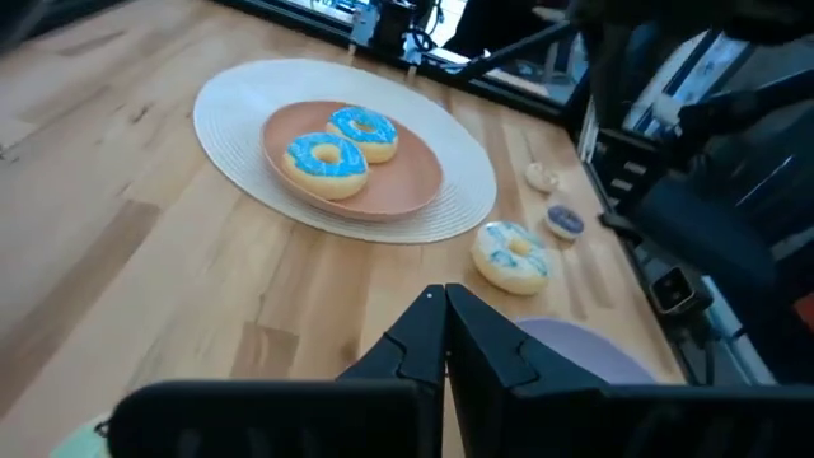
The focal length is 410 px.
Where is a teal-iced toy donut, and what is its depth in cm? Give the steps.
Position in the image: (358, 122)
Edges: (340, 111), (394, 153)
Size in the image = √((394 - 340)² + (153 - 111)²) = 68 px
Physical size ≈ 8.0 cm
Distance from the camera = focal length · physical size / size in the image = 410 · 8.0 / 68 = 48.2 cm
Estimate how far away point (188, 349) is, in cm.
26.1
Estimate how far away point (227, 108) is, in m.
0.458
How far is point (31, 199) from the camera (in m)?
0.299
